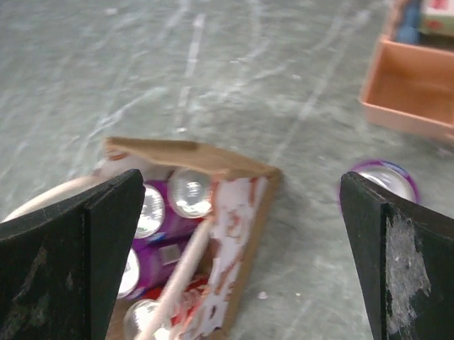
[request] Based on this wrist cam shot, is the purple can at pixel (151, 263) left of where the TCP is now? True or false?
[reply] true
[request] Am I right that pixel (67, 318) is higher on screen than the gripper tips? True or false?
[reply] false
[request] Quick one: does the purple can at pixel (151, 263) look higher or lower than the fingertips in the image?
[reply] lower
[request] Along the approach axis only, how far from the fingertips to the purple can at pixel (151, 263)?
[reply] 3.4 cm
